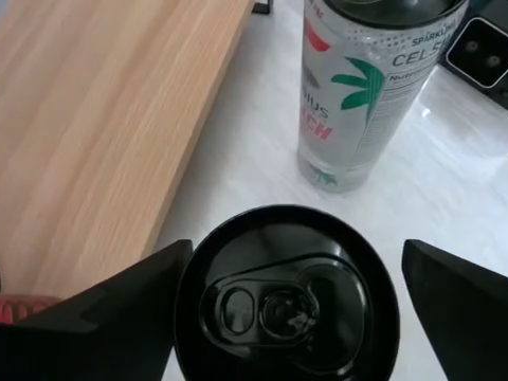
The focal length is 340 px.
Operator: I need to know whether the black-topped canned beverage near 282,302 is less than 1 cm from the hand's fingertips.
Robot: no
